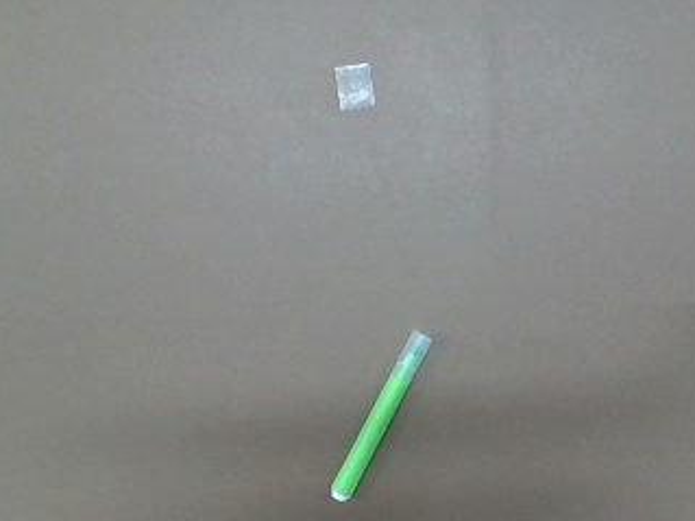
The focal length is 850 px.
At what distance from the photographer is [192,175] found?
588 mm

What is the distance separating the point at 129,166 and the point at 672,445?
16.66 inches

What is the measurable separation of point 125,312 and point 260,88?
0.595ft

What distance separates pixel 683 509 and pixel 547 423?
0.375 feet

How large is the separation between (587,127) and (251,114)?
22.7cm

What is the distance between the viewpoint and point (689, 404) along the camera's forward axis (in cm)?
57.0

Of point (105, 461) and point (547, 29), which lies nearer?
point (547, 29)

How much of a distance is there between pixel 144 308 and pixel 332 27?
0.760 feet

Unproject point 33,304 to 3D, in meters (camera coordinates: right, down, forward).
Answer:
(-0.218, 0.031, 0.603)

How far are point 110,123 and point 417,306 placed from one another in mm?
245

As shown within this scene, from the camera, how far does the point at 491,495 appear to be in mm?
586

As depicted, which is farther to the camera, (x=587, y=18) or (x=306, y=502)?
(x=306, y=502)

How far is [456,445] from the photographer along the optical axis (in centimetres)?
58.5

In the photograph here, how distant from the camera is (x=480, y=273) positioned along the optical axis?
1.891 ft

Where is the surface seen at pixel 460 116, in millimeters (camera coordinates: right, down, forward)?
(77, -97, 571)

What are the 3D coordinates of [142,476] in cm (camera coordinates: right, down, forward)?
(-14.5, 15.4, 60.5)

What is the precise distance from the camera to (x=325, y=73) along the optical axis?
0.576m

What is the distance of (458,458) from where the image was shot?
0.586 metres

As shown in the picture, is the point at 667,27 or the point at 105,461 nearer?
the point at 667,27

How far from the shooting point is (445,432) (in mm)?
585

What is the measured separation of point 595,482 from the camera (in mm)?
579
